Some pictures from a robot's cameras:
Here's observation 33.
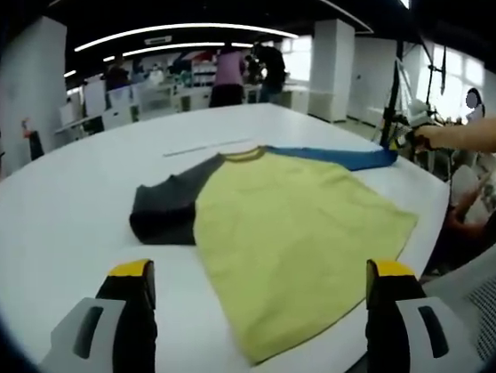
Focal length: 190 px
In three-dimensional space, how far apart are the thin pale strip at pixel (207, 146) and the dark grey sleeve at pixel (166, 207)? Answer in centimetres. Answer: 30.7
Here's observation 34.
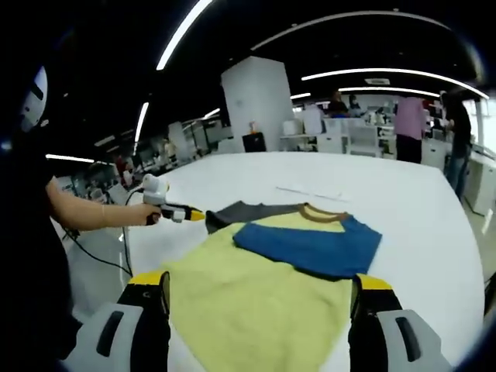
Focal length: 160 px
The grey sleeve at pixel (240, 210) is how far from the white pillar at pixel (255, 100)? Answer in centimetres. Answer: 287.6
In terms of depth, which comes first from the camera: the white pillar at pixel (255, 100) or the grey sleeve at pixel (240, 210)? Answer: grey sleeve
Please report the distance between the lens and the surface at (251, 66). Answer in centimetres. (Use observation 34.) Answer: 238.1
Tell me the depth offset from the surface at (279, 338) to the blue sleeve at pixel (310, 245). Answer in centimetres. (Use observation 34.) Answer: 15.3
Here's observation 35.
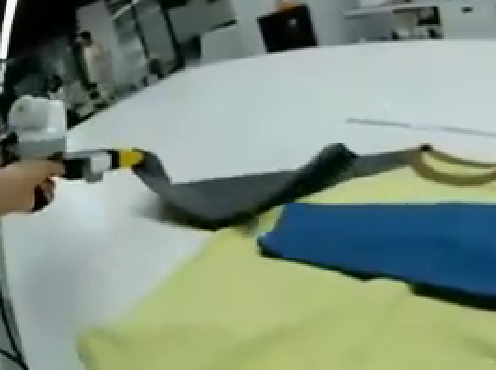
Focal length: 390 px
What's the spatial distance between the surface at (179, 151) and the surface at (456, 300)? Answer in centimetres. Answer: 62.1
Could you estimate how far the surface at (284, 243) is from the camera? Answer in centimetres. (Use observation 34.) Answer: 33.5
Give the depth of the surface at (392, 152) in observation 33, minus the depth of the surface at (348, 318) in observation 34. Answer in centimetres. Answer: 31.7
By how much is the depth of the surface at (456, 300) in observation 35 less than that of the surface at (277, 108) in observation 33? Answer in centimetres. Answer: 82.6
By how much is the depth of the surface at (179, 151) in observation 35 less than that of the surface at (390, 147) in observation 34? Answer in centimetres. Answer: 84.8
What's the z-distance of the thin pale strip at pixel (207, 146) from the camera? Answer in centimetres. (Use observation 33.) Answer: 54.7
